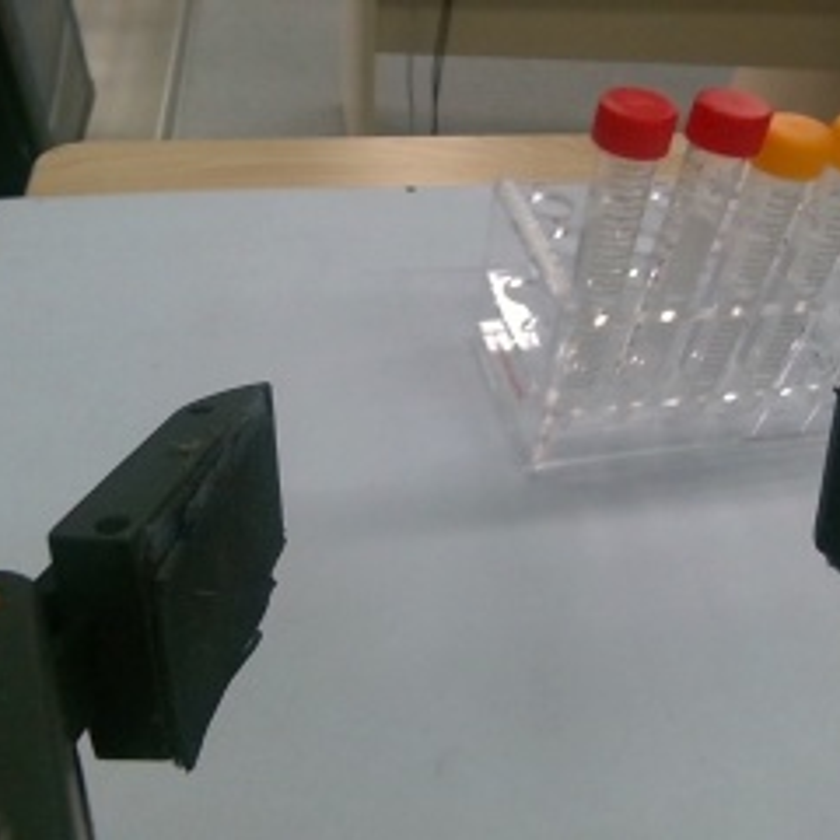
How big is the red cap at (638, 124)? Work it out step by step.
True span ≈ 1.9 cm
Endpoints: (596, 112), (670, 133)
Apparent span = √((670 − 596)² + (133 − 112)²) = 77 px
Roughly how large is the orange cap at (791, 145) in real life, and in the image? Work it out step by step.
True span ≈ 1.8 cm
Endpoints: (768, 135), (829, 163)
Apparent span = √((829 − 768)² + (163 − 135)²) = 67 px
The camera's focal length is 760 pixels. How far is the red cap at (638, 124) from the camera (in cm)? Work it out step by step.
Distance from the camera = focal length × true span / apparent span = 760 × 1.9 / 77 = 18.8 cm
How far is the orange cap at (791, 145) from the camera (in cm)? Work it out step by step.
Distance from the camera = focal length × true span / apparent span = 760 × 1.8 / 67 = 20.4 cm
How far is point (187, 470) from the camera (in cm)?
7.5
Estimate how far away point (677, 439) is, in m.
0.288
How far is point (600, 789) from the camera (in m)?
0.195
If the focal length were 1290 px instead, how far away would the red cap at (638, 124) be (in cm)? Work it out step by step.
Distance from the camera = focal length × true span / apparent span = 1290 × 1.9 / 77 = 31.8 cm
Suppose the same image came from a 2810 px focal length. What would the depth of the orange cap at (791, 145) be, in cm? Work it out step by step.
Distance from the camera = focal length × true span / apparent span = 2810 × 1.8 / 67 = 75.5 cm
